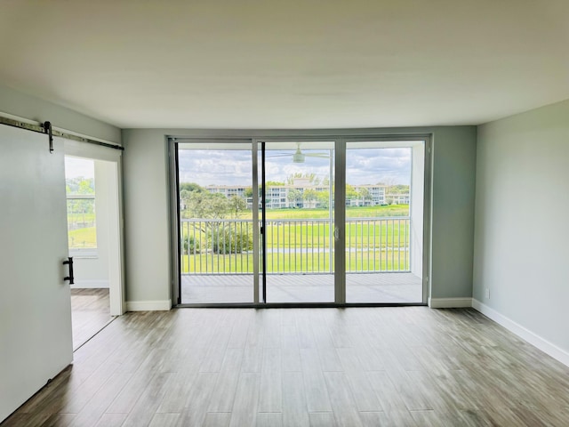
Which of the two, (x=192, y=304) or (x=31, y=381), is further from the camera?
(x=192, y=304)

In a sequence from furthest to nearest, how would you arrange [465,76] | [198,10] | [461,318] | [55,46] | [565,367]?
[461,318]
[565,367]
[465,76]
[55,46]
[198,10]

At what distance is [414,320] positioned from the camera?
4.19 metres

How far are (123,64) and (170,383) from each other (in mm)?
2415

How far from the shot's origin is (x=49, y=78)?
7.71ft

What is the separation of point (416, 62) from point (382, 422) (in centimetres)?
233

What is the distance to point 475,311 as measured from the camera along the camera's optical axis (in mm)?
4449

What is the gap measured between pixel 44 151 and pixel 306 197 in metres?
3.01

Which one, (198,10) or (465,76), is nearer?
(198,10)

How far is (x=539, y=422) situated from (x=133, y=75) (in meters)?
3.57

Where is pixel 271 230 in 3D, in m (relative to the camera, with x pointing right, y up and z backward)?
(-0.20, -0.27, -5.39)

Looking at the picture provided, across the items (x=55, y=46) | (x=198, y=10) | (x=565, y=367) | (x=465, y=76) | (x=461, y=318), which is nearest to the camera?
(x=198, y=10)

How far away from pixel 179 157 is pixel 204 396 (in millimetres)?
3081

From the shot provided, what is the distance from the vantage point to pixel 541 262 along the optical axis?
3422mm

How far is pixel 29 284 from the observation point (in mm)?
2664

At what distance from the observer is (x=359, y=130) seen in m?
4.51

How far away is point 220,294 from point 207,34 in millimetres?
4016

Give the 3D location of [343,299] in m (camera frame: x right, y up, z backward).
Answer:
(0.81, -1.17, -4.73)

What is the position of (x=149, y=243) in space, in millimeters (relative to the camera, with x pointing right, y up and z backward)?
(-1768, -391, -4539)

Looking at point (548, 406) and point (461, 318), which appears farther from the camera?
point (461, 318)

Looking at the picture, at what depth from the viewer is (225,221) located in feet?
16.4

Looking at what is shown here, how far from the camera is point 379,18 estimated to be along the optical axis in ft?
4.93

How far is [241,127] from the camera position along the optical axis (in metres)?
4.37
